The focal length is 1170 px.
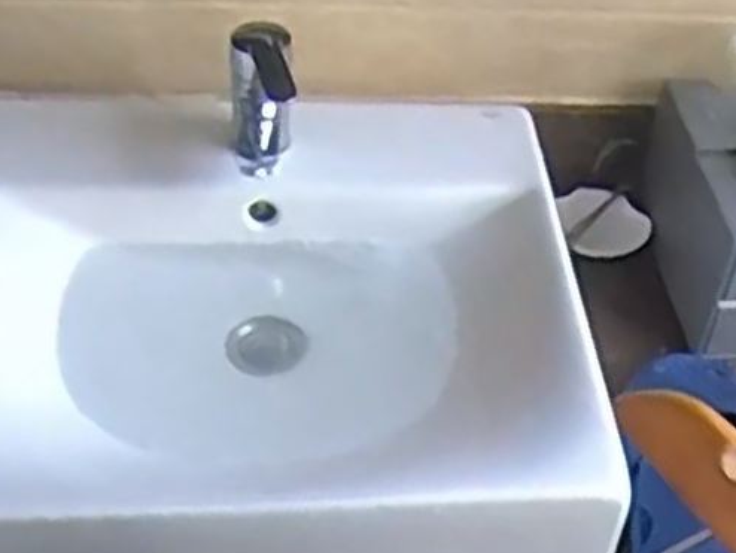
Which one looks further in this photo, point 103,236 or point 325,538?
point 103,236

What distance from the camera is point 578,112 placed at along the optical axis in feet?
3.585

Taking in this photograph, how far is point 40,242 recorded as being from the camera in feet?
2.961

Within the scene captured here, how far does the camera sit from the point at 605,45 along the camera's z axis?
1.066 meters

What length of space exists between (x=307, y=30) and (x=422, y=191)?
0.176 m

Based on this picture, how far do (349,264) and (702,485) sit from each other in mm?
671

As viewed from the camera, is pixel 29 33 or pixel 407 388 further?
pixel 29 33

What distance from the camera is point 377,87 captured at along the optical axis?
1.067 metres

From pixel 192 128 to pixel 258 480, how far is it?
1.076 ft

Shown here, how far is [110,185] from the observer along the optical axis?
0.929 metres

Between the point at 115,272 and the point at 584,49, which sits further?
the point at 584,49

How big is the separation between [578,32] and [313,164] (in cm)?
28.0

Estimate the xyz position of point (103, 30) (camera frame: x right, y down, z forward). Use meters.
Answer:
(-0.219, -0.203, 0.995)

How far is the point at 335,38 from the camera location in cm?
101.8

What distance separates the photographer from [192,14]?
100.3cm

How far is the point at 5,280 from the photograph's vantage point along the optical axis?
86.4cm

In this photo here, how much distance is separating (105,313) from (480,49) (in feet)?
1.330

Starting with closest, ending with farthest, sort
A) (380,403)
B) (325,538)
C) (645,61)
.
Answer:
(325,538) < (380,403) < (645,61)

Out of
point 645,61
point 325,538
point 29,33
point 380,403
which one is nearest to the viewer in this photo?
point 325,538

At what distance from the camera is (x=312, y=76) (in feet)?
3.438

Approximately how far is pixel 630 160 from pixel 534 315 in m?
0.359

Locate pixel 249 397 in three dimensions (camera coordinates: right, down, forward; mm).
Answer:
(-88, 90, 871)

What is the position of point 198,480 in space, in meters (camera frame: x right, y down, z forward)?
(-0.105, 0.127, 0.731)
